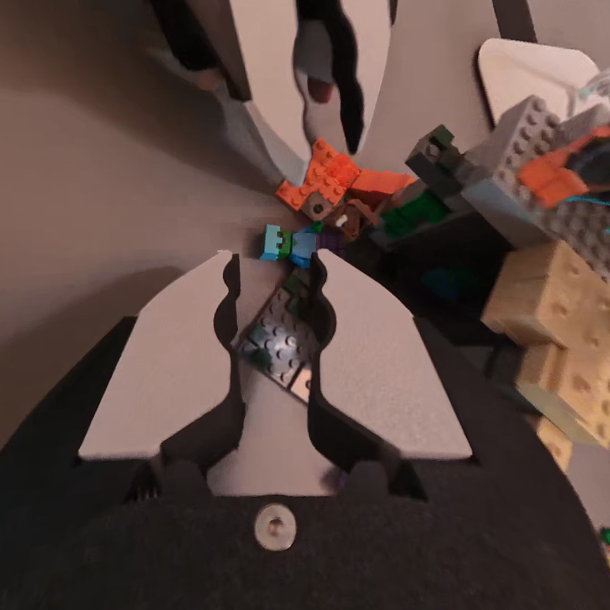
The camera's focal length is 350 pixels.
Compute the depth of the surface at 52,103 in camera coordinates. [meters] 0.146 m
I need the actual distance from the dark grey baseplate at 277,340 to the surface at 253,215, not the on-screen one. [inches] 2.6 in
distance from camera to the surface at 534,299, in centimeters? 12.0 cm
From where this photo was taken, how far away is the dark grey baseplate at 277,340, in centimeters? 18.1 cm
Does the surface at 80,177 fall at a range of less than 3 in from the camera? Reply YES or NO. NO
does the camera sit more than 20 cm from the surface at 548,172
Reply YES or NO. NO
